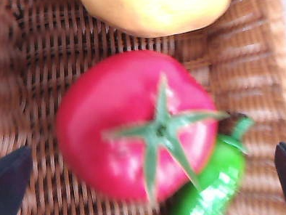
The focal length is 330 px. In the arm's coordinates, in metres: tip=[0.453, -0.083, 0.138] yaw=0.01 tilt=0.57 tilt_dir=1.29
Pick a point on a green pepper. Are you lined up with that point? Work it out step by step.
Green pepper: pixel (208, 194)
Where the gripper would land: (146, 150)
Gap right in the image ≈ 0.043 m
Gap up in the image ≈ -0.027 m
Image right, in the arm's axes = (cos(yaw), sin(yaw)) = (cos(0.01), sin(0.01)) = (1.000, 0.010)
Image up, in the arm's axes = (-sin(yaw), cos(yaw)) = (-0.010, 1.000)
Move = gap right · image right + gap up · image up = 0.043 · (1.000, 0.010) + (-0.027) · (-0.010, 1.000) = (0.043, -0.027) m
Goal = tip + move = (0.453, -0.083) + (0.043, -0.027) = (0.496, -0.110) m
Length of the move = √(0.043² + (-0.027)²) = 0.051 m
Lined up (within 0.02 m)? 0.051 ≥ 0.02, so no
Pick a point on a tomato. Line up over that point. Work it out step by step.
Tomato: pixel (131, 126)
Where the gripper would land: (146, 150)
Gap right in the image ≈ -0.007 m
Gap up in the image ≈ 0.011 m
Image right, in the arm's axes = (cos(yaw), sin(yaw)) = (cos(0.01), sin(0.01)) = (1.000, 0.010)
Image up, in the arm's axes = (-sin(yaw), cos(yaw)) = (-0.010, 1.000)
Move = gap right · image right + gap up · image up = -0.007 · (1.000, 0.010) + 0.011 · (-0.010, 1.000) = (-0.007, 0.011) m
Goal = tip + move = (0.453, -0.083) + (-0.007, 0.011) = (0.446, -0.072) m
Length of the move = √((-0.007)² + 0.011²) = 0.013 m
Lined up to begin with (within 0.02 m)? 0.013 < 0.02, so yes
